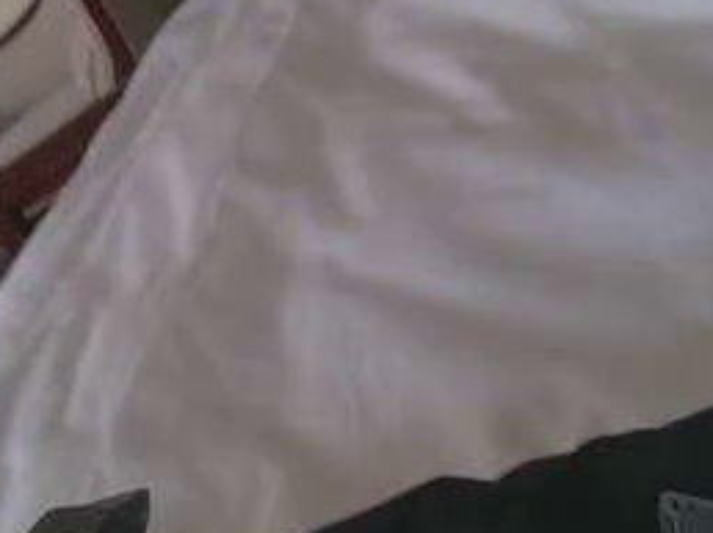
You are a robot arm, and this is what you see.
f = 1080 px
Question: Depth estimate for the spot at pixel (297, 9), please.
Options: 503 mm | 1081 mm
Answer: 1081 mm

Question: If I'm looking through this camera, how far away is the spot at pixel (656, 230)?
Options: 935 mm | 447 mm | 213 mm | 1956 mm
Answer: 447 mm

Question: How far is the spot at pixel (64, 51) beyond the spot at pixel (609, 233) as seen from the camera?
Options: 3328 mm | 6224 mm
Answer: 3328 mm

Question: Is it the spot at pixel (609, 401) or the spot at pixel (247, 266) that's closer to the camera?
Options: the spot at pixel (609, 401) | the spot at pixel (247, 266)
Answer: the spot at pixel (609, 401)

